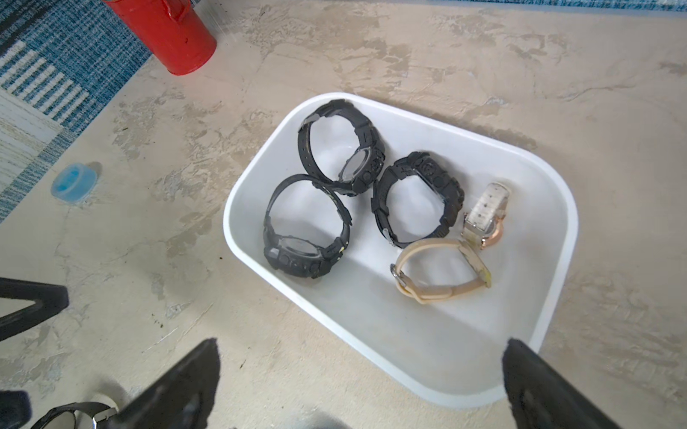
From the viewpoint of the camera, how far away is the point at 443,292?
0.23 metres

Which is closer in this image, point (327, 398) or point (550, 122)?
point (327, 398)

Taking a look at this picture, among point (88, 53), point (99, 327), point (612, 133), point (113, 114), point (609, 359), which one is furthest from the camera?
point (88, 53)

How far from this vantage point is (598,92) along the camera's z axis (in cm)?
26.7

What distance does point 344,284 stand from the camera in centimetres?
26.5

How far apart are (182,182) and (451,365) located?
361 millimetres

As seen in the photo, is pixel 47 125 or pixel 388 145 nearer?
pixel 388 145

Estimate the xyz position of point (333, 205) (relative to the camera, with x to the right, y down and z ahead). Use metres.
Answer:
(-0.010, -0.010, 0.301)

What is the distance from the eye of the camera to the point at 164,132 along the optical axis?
434mm

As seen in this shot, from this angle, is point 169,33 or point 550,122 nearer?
point 550,122

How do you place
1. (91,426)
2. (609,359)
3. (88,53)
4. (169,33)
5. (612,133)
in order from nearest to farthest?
(609,359), (612,133), (91,426), (169,33), (88,53)

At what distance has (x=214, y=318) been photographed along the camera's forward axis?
0.29 metres

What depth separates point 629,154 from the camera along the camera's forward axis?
0.780 ft

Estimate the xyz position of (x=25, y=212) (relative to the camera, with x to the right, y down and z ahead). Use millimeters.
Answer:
(-459, -5, 448)

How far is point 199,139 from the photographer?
1.333ft

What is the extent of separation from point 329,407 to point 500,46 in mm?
394

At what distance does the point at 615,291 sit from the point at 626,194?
0.265ft

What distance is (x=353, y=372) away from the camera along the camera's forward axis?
9.37 inches

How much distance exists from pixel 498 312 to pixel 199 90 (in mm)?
482

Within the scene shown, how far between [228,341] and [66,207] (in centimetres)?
33.7

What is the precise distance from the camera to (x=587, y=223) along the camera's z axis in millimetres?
227

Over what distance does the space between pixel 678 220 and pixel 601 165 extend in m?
0.06

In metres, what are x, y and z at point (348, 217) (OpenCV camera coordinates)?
(0.005, 0.002, 0.252)
